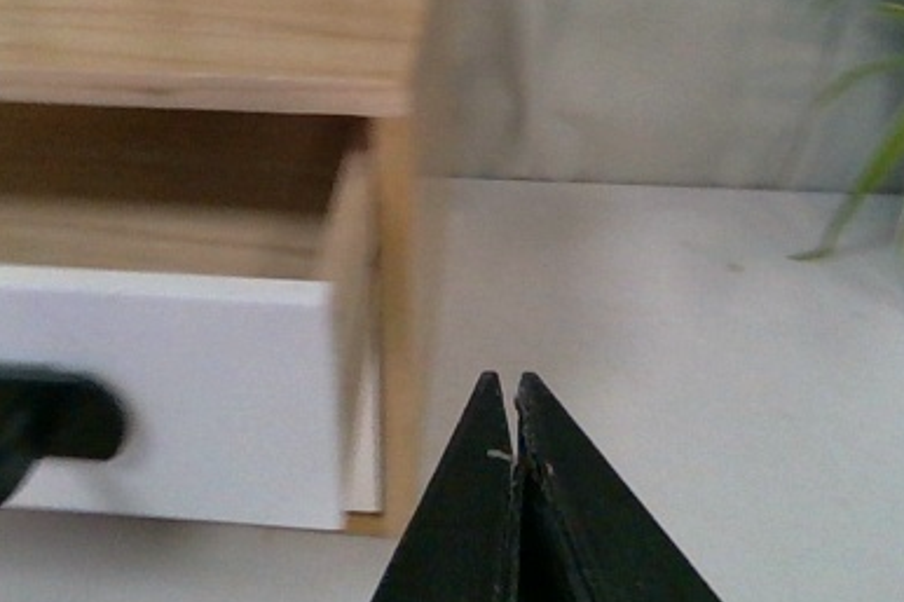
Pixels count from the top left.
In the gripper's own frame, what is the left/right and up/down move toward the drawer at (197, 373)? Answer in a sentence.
Move 2 inches left and 3 inches down.
